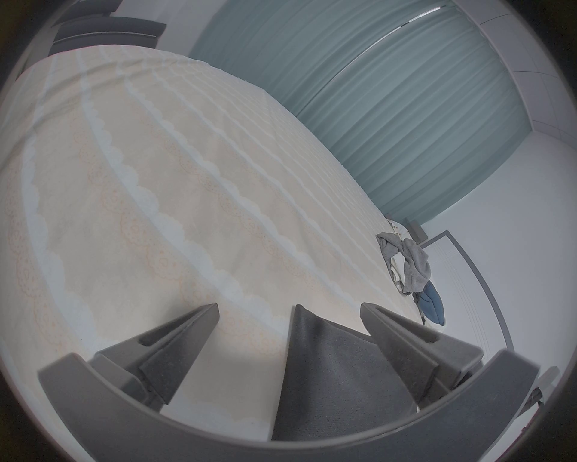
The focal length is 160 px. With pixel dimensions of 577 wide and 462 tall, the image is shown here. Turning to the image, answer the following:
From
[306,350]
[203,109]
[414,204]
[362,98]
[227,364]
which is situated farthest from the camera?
[414,204]

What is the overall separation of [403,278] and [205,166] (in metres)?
0.530

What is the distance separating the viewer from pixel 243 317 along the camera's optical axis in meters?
0.095

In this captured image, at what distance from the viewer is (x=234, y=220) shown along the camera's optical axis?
13.6 cm

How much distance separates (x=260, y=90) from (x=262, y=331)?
3.991 ft

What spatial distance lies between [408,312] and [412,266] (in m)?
0.147

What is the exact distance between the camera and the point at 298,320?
0.117 meters

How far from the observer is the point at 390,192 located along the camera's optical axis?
1.347 meters

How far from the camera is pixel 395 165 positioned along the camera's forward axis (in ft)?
3.941

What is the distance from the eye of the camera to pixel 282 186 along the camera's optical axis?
0.229 m

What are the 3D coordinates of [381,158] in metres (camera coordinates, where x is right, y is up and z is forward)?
(0.858, 0.661, 1.213)

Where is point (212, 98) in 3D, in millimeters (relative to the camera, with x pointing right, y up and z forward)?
(-157, 281, 248)

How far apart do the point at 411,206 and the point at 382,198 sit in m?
0.353

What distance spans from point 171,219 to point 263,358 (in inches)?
4.52

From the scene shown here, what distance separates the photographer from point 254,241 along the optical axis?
0.138 meters

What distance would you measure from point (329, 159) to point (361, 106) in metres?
0.833

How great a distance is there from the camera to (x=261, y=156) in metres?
0.237

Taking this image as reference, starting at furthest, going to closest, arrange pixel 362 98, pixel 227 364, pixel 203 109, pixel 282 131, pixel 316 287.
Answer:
pixel 362 98 > pixel 282 131 > pixel 203 109 > pixel 316 287 > pixel 227 364

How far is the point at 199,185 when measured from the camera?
0.127 m

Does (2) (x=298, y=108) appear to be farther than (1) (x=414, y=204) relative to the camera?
No

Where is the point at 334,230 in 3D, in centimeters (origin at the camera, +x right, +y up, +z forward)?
(8.4, 0.2, 27.2)

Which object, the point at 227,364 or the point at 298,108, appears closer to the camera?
the point at 227,364

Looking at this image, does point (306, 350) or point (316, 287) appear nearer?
point (306, 350)
